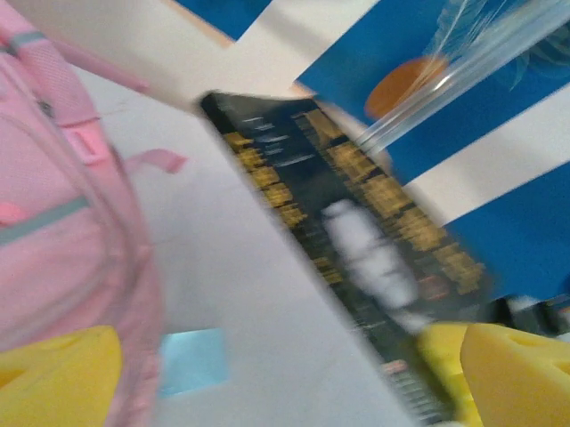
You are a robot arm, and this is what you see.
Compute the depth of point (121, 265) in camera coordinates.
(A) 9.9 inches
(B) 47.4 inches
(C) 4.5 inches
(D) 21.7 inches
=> A
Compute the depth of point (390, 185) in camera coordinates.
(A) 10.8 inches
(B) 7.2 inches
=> A
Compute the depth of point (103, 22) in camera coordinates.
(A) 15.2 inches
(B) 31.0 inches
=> A
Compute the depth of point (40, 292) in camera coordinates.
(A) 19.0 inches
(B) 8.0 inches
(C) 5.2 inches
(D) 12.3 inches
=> B
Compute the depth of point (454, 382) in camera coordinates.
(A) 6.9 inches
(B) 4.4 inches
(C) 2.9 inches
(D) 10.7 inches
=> A
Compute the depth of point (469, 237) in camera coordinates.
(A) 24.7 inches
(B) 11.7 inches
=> A
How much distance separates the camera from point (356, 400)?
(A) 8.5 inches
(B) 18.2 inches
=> B
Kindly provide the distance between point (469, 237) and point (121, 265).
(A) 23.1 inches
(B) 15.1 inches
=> A
